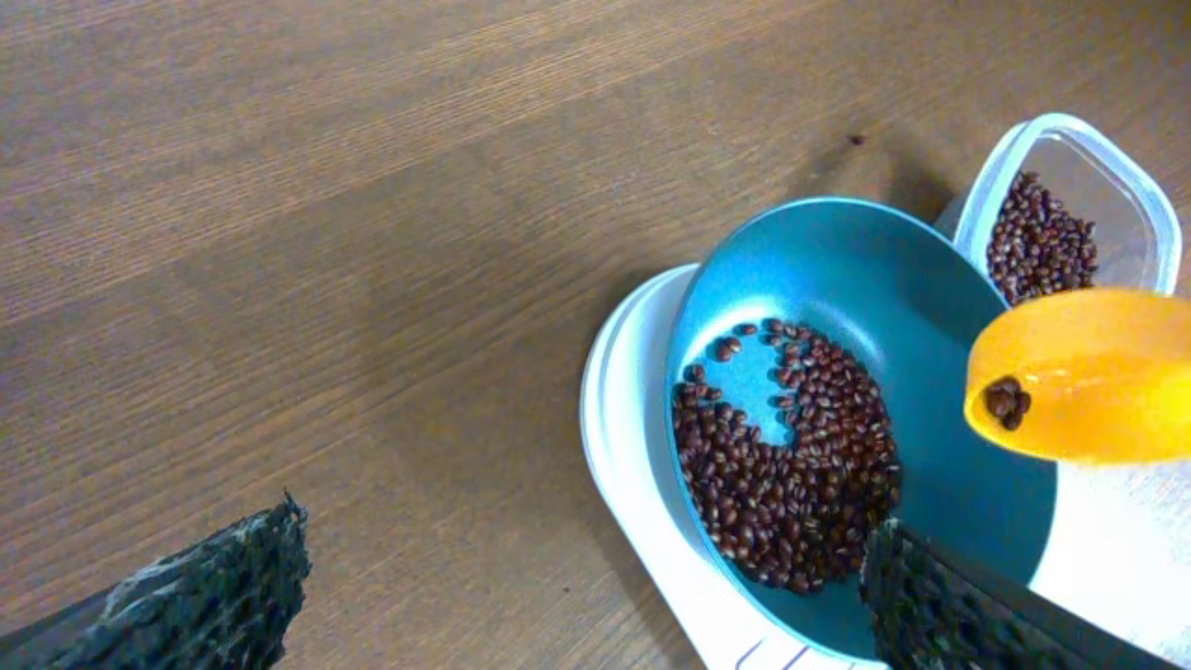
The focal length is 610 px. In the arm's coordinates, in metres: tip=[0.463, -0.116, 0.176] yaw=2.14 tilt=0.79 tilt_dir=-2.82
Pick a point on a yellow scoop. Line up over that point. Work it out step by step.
Yellow scoop: pixel (1089, 345)
Spot straight below the gripper: (490, 535)
Gap right in the picture: about 0.140 m
Gap up in the picture: about 0.052 m
Picture right, in the arm's axes = (cos(yaw), sin(yaw)) = (cos(2.14), sin(2.14)) = (-0.539, 0.842)
Picture up, in the arm's axes = (-sin(yaw), cos(yaw)) = (-0.842, -0.539)
Move = gap right * picture right + gap up * picture up = 0.140 * (-0.539, 0.842) + 0.052 * (-0.842, -0.539) = (-0.119, 0.090) m
Target = tip + move = (0.463, -0.116) + (-0.119, 0.090) = (0.344, -0.026) m
Distance to move = sqrt((-0.119)^2 + 0.090^2) = 0.149 m
Already lined up (within 0.02 m)? 0.149 >= 0.02, so no
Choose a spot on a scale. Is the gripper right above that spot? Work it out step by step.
Scale: pixel (1113, 570)
Spot straight below the gripper: (490, 535)
Gap right in the picture: about 0.371 m
Gap up in the picture: about -0.016 m
Picture right, in the arm's axes = (cos(yaw), sin(yaw)) = (cos(2.14), sin(2.14)) = (-0.539, 0.842)
Picture up, in the arm's axes = (-sin(yaw), cos(yaw)) = (-0.842, -0.539)
Move = gap right * picture right + gap up * picture up = 0.371 * (-0.539, 0.842) + (-0.016) * (-0.842, -0.539) = (-0.186, 0.321) m
Target = tip + move = (0.463, -0.116) + (-0.186, 0.321) = (0.277, 0.205) m
Distance to move = sqrt((-0.186)^2 + 0.321^2) = 0.371 m
Lined up (within 0.02 m)? 0.371 >= 0.02, so no
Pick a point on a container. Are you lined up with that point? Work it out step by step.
Container: pixel (1052, 146)
Spot straight below the gripper: (490, 535)
Gap right in the picture: about 0.303 m
Gap up in the picture: about 0.218 m
Picture right, in the arm's axes = (cos(yaw), sin(yaw)) = (cos(2.14), sin(2.14)) = (-0.539, 0.842)
Picture up, in the arm's axes = (-sin(yaw), cos(yaw)) = (-0.842, -0.539)
Move = gap right * picture right + gap up * picture up = 0.303 * (-0.539, 0.842) + 0.218 * (-0.842, -0.539) = (-0.347, 0.138) m
Target = tip + move = (0.463, -0.116) + (-0.347, 0.138) = (0.116, 0.022) m
Distance to move = sqrt((-0.347)^2 + 0.138^2) = 0.373 m
Lined up (within 0.02 m)? 0.373 >= 0.02, so no
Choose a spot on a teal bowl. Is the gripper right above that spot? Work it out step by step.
Teal bowl: pixel (838, 263)
Spot straight below the gripper: (490, 535)
Gap right in the picture: about 0.141 m
Gap up in the picture: about 0.118 m
Picture right, in the arm's axes = (cos(yaw), sin(yaw)) = (cos(2.14), sin(2.14)) = (-0.539, 0.842)
Picture up, in the arm's axes = (-sin(yaw), cos(yaw)) = (-0.842, -0.539)
Move = gap right * picture right + gap up * picture up = 0.141 * (-0.539, 0.842) + 0.118 * (-0.842, -0.539) = (-0.175, 0.055) m
Target = tip + move = (0.463, -0.116) + (-0.175, 0.055) = (0.288, -0.061) m
Distance to move = sqrt((-0.175)^2 + 0.055^2) = 0.183 m
Lined up (within 0.02 m)? 0.183 >= 0.02, so no
